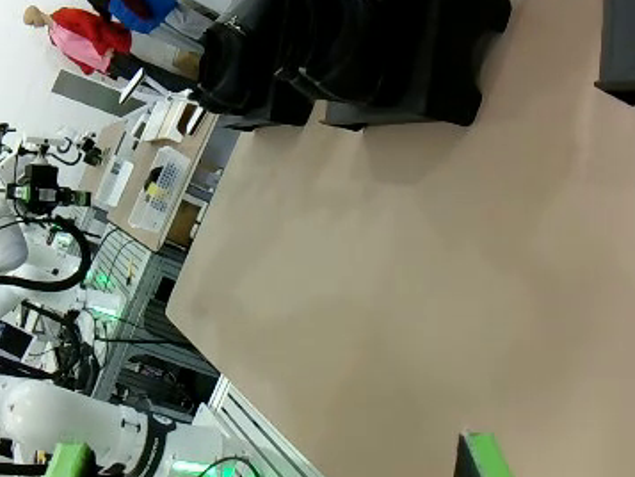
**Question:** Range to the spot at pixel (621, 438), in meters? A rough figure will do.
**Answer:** 0.41 meters, roughly.

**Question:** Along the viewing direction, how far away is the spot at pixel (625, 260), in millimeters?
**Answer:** 456 millimeters.

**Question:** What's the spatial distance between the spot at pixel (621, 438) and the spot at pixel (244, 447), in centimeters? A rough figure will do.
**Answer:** Close to 69 centimeters.

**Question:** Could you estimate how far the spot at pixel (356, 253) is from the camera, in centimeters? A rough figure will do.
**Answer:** Close to 72 centimeters.

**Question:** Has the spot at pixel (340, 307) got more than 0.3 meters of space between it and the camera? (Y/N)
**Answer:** Y

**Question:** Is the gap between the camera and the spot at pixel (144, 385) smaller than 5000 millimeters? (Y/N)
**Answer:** Y

